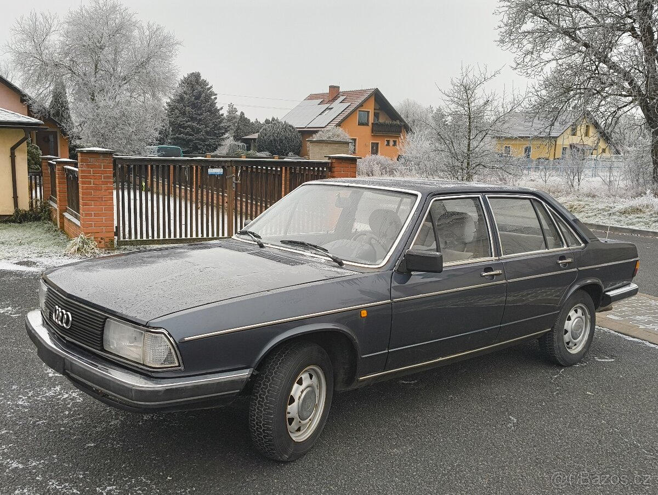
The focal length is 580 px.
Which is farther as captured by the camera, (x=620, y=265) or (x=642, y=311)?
(x=642, y=311)

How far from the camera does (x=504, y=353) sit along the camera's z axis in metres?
5.48

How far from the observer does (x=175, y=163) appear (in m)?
10.3

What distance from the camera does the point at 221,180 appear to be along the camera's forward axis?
35.1ft

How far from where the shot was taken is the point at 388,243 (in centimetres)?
388

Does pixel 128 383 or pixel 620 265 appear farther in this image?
pixel 620 265

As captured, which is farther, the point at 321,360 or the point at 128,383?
the point at 321,360

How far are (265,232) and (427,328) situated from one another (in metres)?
1.48

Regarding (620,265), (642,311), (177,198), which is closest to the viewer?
(620,265)

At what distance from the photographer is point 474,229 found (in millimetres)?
4375

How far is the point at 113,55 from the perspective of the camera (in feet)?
134

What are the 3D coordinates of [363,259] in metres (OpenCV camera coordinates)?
(0.23, 0.08, 3.81)

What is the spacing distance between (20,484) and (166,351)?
3.47ft

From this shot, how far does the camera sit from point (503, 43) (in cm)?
2064

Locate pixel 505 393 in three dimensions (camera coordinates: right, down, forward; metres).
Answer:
(1.35, 1.12, 4.49)

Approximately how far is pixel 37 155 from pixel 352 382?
21.1 metres

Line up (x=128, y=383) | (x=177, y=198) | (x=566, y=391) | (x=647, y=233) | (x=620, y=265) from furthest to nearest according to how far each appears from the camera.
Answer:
(x=647, y=233) > (x=177, y=198) > (x=620, y=265) > (x=566, y=391) > (x=128, y=383)

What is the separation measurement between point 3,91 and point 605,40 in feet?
104

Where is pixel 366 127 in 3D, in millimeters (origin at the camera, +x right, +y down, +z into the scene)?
(3767, -11988, 58625)

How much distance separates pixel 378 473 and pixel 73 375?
1.73 metres

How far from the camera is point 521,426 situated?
393 cm

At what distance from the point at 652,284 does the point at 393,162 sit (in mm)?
26523

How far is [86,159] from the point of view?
30.7 ft
